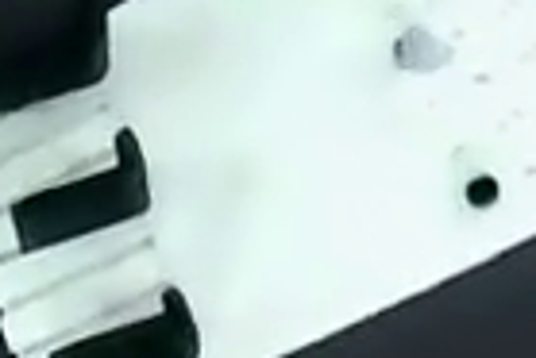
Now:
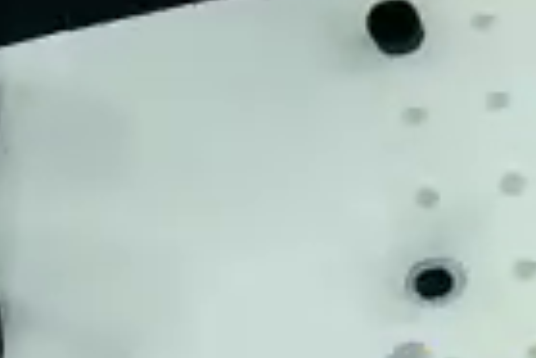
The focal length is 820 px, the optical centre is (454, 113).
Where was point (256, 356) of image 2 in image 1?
[317, 133]
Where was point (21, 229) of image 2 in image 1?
[145, 119]
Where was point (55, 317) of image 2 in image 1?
[184, 165]
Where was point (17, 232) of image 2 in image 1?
[143, 122]
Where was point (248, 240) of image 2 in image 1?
[294, 69]
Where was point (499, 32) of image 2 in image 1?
out of view
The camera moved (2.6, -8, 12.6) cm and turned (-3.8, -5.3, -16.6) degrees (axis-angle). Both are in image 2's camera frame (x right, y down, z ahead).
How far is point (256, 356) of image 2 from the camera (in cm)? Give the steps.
Match in image 1: (317, 133)
Lens distortion: too large to triangulate
Estimated depth ≈ 18.2 cm
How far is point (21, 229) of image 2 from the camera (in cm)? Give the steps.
Match in image 1: (145, 119)
Lens distortion: too large to triangulate
Estimated depth ≈ 19.2 cm
